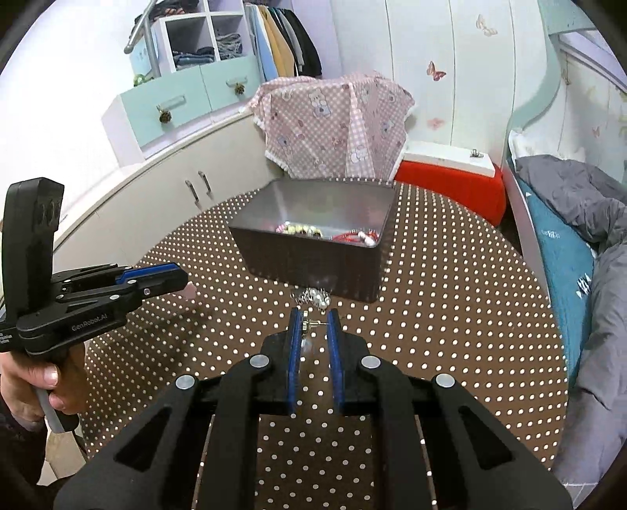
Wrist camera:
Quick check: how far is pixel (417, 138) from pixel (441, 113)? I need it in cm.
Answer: Roughly 25.2 cm in a straight line.
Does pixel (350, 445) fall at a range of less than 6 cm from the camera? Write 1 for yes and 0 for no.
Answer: 0
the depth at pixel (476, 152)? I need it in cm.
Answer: Its depth is about 111.3 cm.
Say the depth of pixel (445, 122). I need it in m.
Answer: Close to 1.187 m.
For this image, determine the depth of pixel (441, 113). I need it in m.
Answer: Depth: 1.163 m.
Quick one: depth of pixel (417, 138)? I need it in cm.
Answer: 136.1 cm from the camera.
